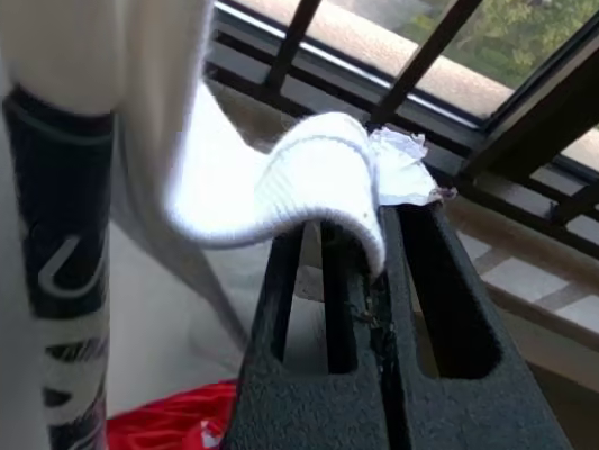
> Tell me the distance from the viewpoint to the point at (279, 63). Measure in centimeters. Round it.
Close to 65 centimeters.
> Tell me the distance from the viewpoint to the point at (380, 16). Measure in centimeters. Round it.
Close to 64 centimeters.
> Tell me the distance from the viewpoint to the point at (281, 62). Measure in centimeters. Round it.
Close to 65 centimeters.
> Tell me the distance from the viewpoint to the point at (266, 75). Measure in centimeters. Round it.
Close to 68 centimeters.
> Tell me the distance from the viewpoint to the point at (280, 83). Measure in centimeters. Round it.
Close to 67 centimeters.
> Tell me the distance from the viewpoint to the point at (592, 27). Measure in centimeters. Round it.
Close to 59 centimeters.
